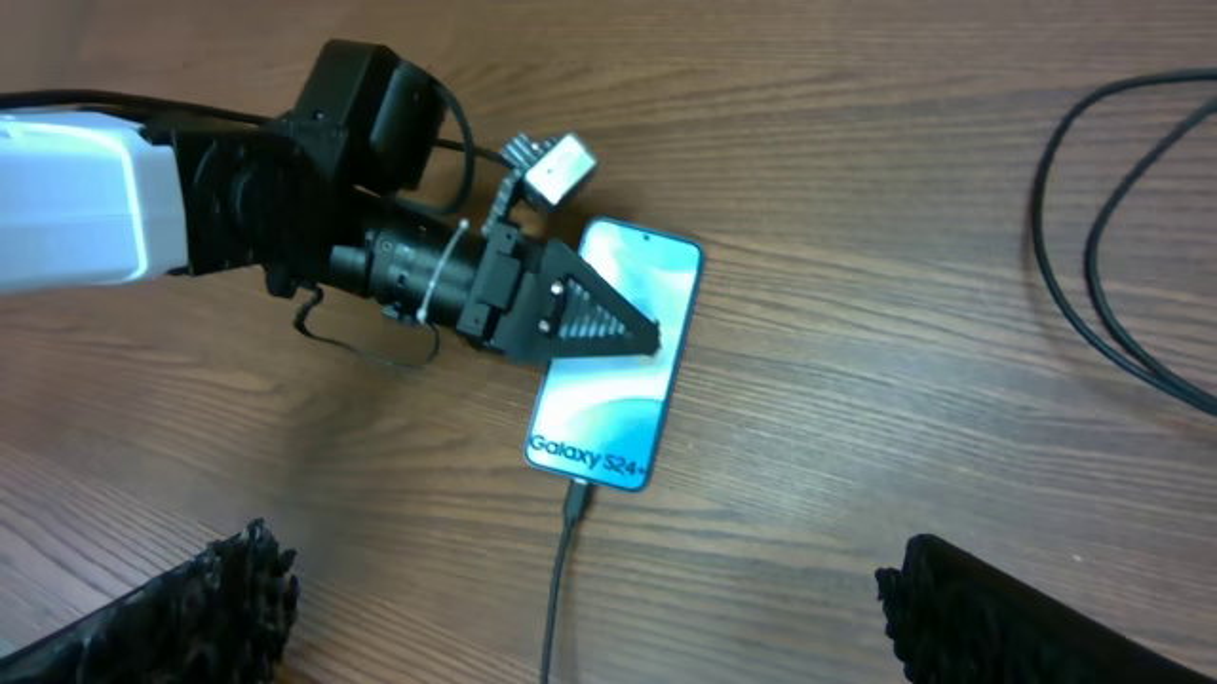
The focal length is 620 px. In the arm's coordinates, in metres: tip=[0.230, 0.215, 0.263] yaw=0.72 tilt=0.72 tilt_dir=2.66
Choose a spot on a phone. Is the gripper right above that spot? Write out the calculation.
Phone: pixel (601, 399)
Spot straight below the gripper: (752, 509)
Offset right in the picture: about -0.085 m
Offset up in the picture: about 0.064 m
Picture right, in the arm's axes = (cos(yaw), sin(yaw)) = (cos(0.72), sin(0.72)) = (0.752, 0.659)
Picture up, in the arm's axes = (-sin(yaw), cos(yaw)) = (-0.659, 0.752)
Move = offset right * picture right + offset up * picture up = -0.085 * (0.752, 0.659) + 0.064 * (-0.659, 0.752) = (-0.106, -0.008) m
New position = tip + move = (0.230, 0.215) + (-0.106, -0.008) = (0.124, 0.207) m
Distance to move = sqrt((-0.106)^2 + (-0.008)^2) = 0.106 m
Lined up (within 0.02 m)? 0.106 >= 0.02, so no
